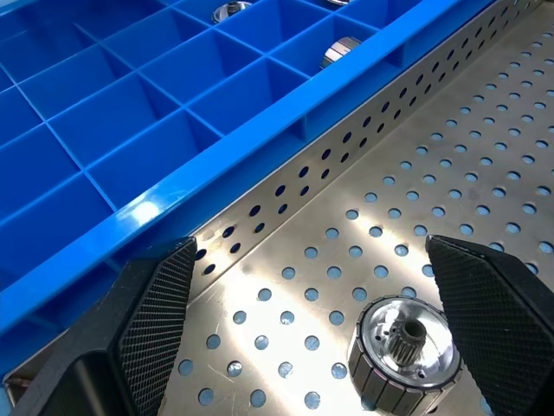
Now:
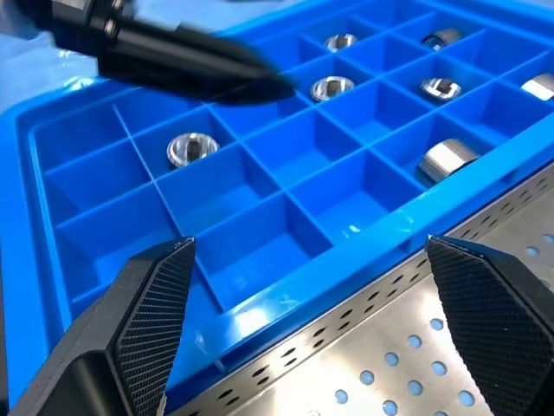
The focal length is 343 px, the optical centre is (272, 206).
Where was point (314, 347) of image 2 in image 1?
[232, 252]
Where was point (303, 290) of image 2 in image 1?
[192, 180]
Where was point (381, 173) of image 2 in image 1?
[283, 79]
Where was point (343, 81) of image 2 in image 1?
[242, 3]
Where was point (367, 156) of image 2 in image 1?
[267, 64]
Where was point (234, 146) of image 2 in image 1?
[130, 73]
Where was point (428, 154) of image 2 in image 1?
[327, 54]
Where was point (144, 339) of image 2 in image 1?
on the gripper
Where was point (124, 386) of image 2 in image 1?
on the gripper
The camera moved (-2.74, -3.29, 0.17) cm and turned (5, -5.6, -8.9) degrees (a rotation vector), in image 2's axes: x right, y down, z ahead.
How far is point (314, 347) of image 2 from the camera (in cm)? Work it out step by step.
Match in image 1: (232, 252)
Lens distortion: small
Without the rotation = (232, 252) rotated by (-5, 5.6, 8.9) degrees = (256, 278)
Disparity in y = 278 - 347 = -69 px
Pixels from centre = 278 - 206 = 72 px
Depth = (focal length * move down - pixels from centre * move ahead) / disparity = (343 * (-3.29) - 72 * 0.17) / (-69) = (-1128.47 - 12.24) / (-69) = -1140.71 / (-69) = 16.5 cm
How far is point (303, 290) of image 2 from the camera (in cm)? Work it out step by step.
Match in image 1: (192, 180)
Lens distortion: small
Without the rotation = (192, 180) rotated by (-5, 5.6, 8.9) degrees = (229, 201)
Disparity in y = 201 - 290 = -89 px
Pixels from centre = 201 - 206 = -5 px
Depth = (focal length * move down - pixels from centre * move ahead) / disparity = (343 * (-3.29) - (-5) * 0.17) / (-89) = (-1128.47 - (-0.85)) / (-89) = -1127.62 / (-89) = 12.7 cm
